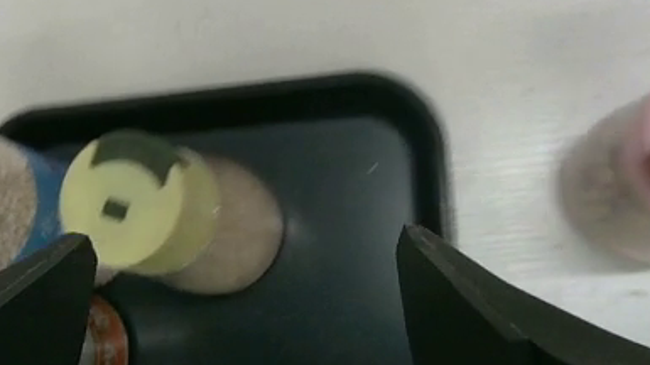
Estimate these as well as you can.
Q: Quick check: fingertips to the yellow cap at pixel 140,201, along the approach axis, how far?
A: Roughly 52 millimeters.
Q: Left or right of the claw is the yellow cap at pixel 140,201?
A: Left, no doubt.
